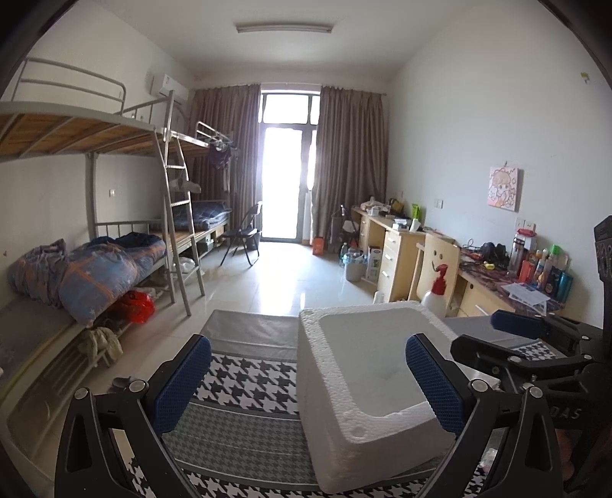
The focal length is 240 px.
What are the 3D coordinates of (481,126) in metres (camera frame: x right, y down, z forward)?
(1.395, -1.125, 1.244)

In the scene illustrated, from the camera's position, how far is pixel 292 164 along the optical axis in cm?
360.0

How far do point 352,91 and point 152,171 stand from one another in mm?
3329

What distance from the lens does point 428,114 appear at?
79.98 inches

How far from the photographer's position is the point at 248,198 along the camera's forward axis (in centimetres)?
355.2

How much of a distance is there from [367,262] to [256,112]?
2.895 m

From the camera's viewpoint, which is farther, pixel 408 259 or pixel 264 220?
pixel 264 220

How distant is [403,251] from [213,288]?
182.2 cm

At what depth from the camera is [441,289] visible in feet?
1.203

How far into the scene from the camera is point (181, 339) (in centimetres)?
144.8

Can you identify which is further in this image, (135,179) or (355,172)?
(355,172)

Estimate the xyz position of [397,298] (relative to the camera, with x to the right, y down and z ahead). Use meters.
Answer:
(0.792, 0.285, 1.972)

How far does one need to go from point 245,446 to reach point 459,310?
1.158 meters

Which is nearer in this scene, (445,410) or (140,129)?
(445,410)

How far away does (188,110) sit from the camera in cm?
295.5

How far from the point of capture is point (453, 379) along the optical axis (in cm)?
6.8

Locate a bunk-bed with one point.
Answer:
(77, 126)

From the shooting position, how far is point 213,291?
7.201 feet
